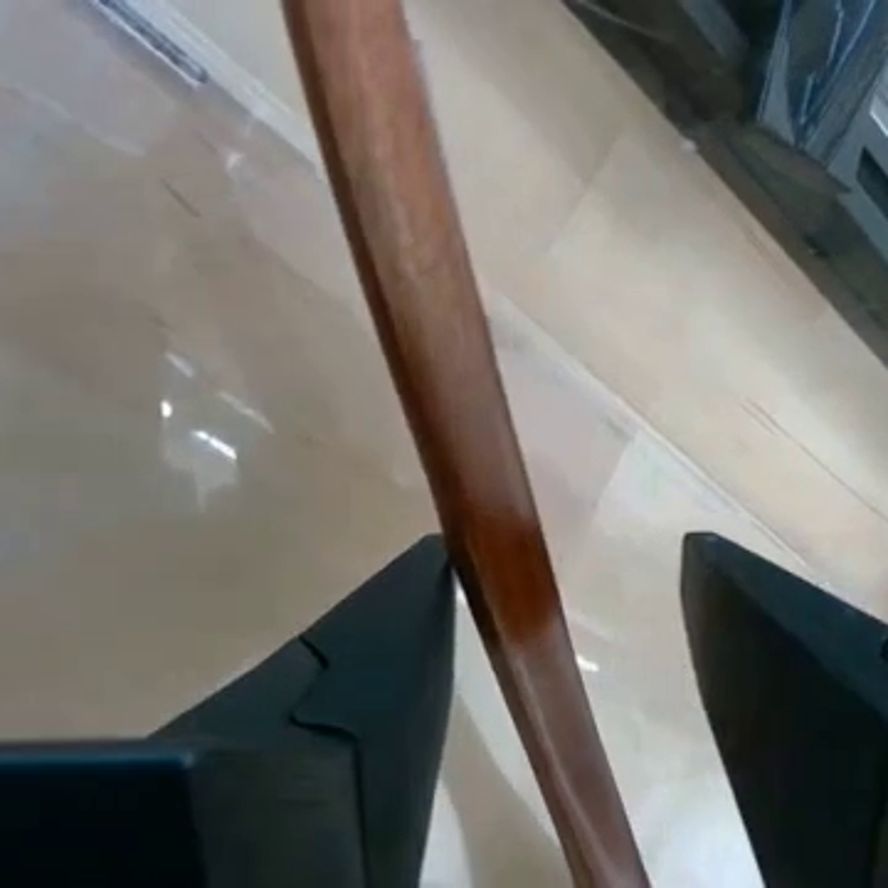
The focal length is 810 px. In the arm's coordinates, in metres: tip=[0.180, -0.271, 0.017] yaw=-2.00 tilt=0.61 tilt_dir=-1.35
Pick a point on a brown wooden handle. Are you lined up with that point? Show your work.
Brown wooden handle: at (499, 590)
Where the gripper would land if lowered straight down: (491, 550)
Error right in the picture ≈ -0.017 m
Error up in the picture ≈ 0.001 m
Picture right, in the arm's axes = (cos(yaw), sin(yaw)) = (cos(-2.00), sin(-2.00)) = (-0.416, -0.909)
Picture up, in the arm's axes = (-sin(yaw), cos(yaw)) = (0.909, -0.416)
Move = error right × picture right + error up × picture up = -0.017 × (-0.416, -0.909) + 0.001 × (0.909, -0.416) = (0.008, 0.015) m
Target = tip + move = (0.180, -0.271) + (0.008, 0.015) = (0.188, -0.256) m
Length of the move = √(0.008² + 0.015²) = 0.017 m
Lined up (within 0.02 m)? 0.017 < 0.02, so yes
